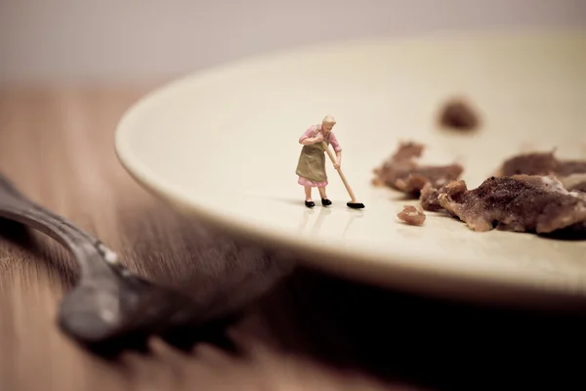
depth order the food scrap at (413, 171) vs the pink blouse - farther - The food scrap
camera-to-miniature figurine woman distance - 20.1 centimetres
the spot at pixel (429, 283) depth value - 16.6 centimetres
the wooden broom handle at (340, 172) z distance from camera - 19.9 centimetres
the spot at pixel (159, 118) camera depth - 23.4 centimetres
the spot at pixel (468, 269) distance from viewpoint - 16.2 centimetres
